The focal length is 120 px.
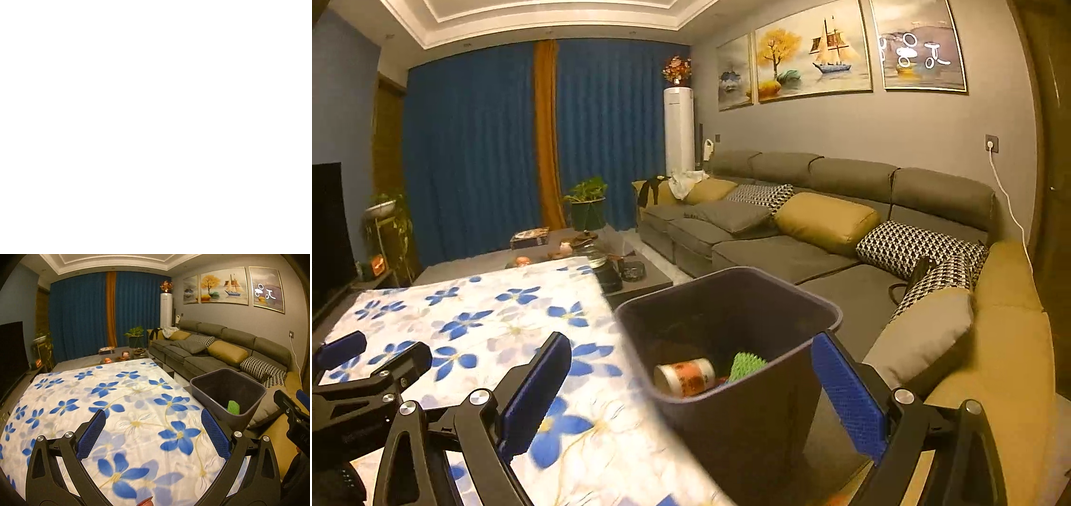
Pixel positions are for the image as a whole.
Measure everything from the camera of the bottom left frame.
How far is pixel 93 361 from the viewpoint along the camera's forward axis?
8.508 ft

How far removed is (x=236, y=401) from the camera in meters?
0.414

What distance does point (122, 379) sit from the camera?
1.600 feet

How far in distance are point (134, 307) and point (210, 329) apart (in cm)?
219.7

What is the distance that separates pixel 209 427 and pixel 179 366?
5.840 feet

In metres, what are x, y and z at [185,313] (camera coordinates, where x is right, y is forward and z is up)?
(0.859, 2.801, 1.731)

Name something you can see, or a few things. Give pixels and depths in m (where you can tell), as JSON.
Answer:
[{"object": "green foam net", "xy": [233, 406]}, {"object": "flower-print bench", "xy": [116, 401], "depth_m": 0.357}, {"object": "dark trash bin", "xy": [250, 409], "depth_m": 0.220}]

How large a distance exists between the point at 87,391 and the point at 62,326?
10.713 feet

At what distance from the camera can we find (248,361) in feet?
3.794

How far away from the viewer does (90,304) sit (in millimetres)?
2394

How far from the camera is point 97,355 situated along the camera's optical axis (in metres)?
2.985

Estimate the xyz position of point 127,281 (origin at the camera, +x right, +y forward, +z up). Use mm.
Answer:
(-751, 2465, 2715)

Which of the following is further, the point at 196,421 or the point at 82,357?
the point at 82,357

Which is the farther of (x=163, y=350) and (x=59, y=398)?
(x=163, y=350)

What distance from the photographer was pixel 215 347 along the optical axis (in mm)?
1655

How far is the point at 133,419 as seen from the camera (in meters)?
0.296

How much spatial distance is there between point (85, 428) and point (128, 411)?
257mm

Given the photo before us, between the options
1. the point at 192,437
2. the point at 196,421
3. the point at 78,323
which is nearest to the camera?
the point at 192,437
